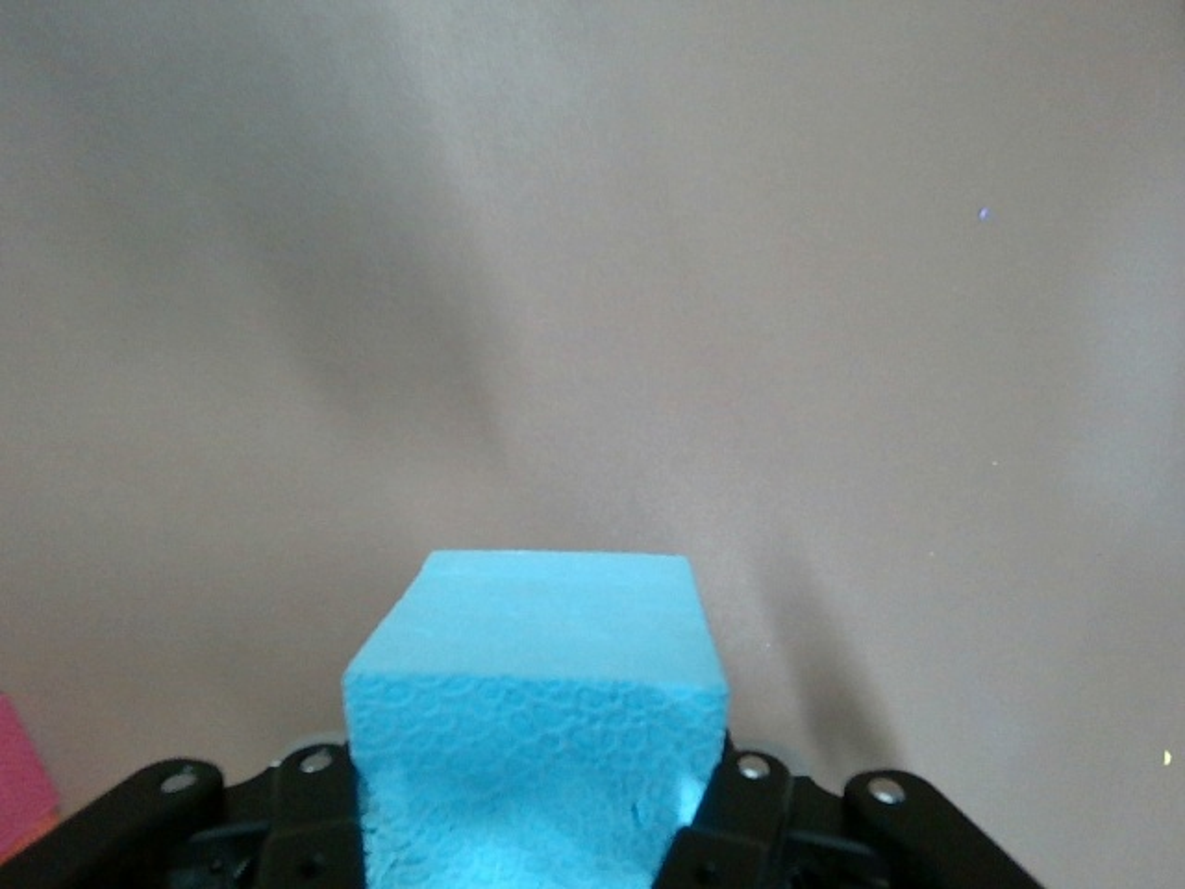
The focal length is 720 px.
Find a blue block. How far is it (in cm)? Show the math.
Position in the image: (537, 699)
Endpoints: (347, 720), (724, 720)
Span in pixels = 724 - 347 = 377 px
Actual span ≈ 5.7 cm
Distance = focal length · actual span / span in pixels = 720 · 5.7 / 377 = 10.9 cm
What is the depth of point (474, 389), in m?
0.343
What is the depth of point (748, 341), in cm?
35.5
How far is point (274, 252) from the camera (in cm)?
32.4
